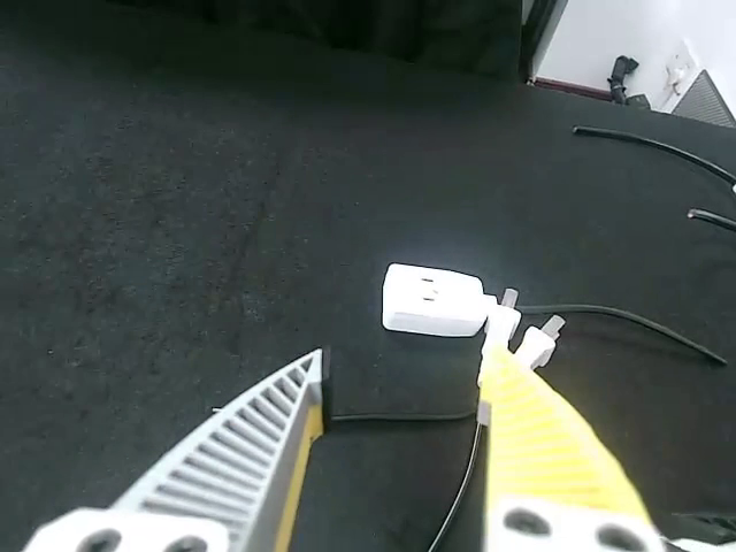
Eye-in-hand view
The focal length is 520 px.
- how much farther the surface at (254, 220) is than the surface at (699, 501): 0.065 m.
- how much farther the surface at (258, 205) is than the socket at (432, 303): 0.049 m.
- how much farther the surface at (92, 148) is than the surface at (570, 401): 0.060 m.
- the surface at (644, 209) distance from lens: 0.341 m.
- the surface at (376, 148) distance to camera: 0.344 m.
